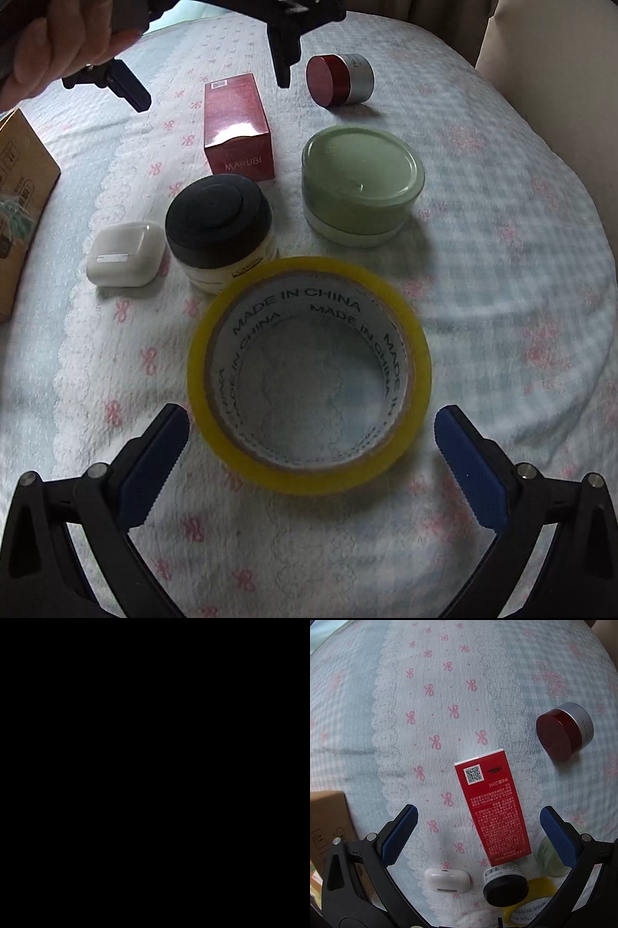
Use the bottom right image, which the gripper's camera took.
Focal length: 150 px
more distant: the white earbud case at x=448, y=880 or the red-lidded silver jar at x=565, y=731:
The white earbud case.
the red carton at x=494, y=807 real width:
1.6 in.
